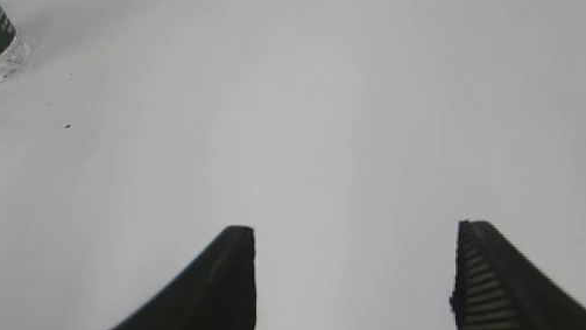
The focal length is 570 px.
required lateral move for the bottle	Left.
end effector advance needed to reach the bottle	12.7 inches.
